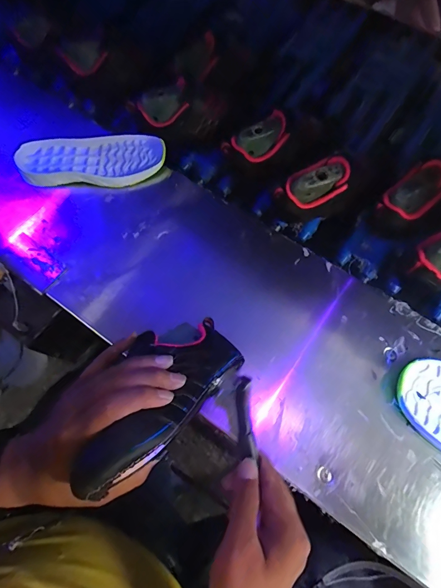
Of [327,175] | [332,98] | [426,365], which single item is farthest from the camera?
[332,98]

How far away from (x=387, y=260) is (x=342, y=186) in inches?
4.69

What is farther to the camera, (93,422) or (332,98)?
(332,98)

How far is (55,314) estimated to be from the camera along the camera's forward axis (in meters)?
0.486

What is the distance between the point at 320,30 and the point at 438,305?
546mm

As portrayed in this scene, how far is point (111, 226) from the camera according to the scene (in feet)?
1.512

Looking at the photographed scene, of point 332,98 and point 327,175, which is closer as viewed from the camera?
point 327,175

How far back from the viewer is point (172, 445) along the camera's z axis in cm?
105.4

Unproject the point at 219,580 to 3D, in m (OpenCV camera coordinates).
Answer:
(-0.001, 0.218, 0.270)

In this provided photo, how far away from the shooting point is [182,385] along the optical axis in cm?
29.9

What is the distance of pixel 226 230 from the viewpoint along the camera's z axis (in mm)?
453

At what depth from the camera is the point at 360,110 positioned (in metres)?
0.554

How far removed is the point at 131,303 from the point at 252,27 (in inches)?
21.50

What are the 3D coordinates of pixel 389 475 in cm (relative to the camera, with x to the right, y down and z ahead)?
(17.3, 18.5, 36.1)

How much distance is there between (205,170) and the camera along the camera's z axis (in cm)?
53.5

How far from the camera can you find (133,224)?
18.28 inches

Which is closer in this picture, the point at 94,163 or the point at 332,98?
the point at 94,163

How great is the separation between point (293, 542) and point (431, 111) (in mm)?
626

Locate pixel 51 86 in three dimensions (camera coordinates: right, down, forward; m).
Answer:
(-0.313, -0.386, 0.626)

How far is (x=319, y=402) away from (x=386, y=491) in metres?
0.104

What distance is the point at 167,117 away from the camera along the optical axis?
19.72 inches

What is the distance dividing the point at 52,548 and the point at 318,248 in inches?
18.32

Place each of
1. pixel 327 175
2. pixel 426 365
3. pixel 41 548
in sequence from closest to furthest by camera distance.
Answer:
pixel 41 548
pixel 426 365
pixel 327 175
